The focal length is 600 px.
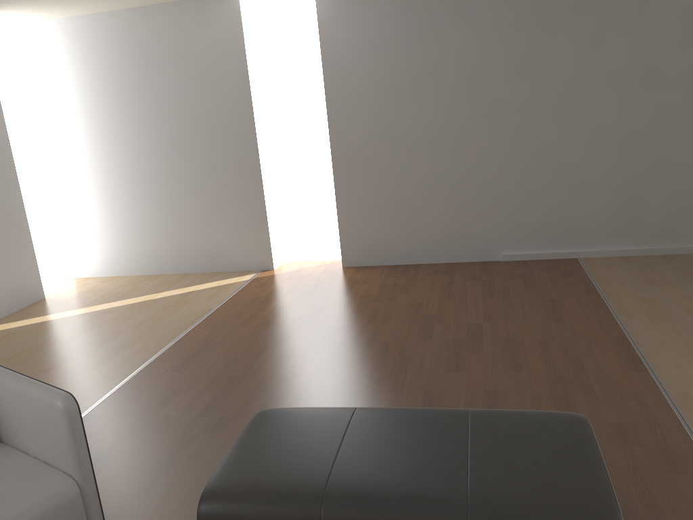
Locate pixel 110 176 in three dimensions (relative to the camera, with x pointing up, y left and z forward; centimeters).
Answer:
(85, 240, 610)

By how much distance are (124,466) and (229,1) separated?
4234 mm

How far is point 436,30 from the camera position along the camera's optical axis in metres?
5.13

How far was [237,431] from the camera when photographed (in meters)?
2.94

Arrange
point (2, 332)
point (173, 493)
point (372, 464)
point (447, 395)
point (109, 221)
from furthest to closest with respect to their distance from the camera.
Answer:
point (109, 221) > point (2, 332) > point (447, 395) > point (173, 493) > point (372, 464)

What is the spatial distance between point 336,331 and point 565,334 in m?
1.49

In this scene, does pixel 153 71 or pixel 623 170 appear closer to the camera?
pixel 623 170

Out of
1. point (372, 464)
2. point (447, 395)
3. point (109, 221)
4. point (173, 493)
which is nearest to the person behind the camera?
point (372, 464)

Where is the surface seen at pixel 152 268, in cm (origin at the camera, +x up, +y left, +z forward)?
(-9, 203, 628)

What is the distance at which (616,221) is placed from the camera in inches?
206

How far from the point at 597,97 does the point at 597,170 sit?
61cm

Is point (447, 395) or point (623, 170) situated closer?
point (447, 395)

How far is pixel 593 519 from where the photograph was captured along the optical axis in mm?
1657

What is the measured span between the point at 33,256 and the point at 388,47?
150 inches

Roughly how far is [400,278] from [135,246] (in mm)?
2867

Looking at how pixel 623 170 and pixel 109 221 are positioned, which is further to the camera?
pixel 109 221

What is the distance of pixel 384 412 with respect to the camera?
2.29 meters

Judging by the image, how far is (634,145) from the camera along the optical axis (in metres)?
5.04

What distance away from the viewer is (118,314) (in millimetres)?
5038

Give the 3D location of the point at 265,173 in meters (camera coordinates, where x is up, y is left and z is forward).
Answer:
(0.85, 0.79, 5.88)

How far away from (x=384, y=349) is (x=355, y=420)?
60.6 inches

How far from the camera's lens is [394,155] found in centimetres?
547

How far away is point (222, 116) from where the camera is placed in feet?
18.7
